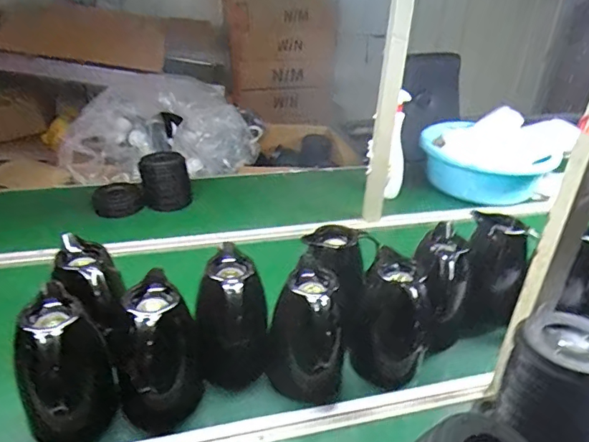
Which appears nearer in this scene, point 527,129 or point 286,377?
point 286,377

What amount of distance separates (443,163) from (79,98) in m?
1.662

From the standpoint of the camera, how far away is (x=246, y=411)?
831 mm

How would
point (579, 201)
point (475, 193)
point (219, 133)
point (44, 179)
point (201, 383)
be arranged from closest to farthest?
point (579, 201), point (201, 383), point (475, 193), point (44, 179), point (219, 133)

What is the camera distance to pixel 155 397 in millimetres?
750

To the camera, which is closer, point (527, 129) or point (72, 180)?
point (527, 129)

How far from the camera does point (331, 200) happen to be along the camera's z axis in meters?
1.560

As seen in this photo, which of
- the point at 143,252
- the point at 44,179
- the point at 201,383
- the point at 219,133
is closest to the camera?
the point at 201,383

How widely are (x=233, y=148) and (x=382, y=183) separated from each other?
0.719 m

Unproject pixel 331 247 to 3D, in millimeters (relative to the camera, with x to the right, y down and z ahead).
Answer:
(63, 46, 841)

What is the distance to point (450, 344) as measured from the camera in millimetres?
923

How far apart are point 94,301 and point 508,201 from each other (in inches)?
46.87

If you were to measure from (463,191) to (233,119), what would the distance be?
88.3cm

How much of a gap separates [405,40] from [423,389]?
28.01 inches

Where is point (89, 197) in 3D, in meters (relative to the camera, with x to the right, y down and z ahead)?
(-0.537, -0.061, 1.290)

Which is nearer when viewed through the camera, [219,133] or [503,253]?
[503,253]

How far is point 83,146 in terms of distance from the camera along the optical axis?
75.29 inches

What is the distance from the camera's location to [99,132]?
1890 mm

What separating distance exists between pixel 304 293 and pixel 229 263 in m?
0.143

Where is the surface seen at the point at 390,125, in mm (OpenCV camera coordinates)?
(234, -230, 1190)

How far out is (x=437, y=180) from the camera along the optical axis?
151.3 centimetres

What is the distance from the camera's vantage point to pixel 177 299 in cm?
70.9

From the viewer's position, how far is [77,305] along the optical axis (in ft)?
2.380
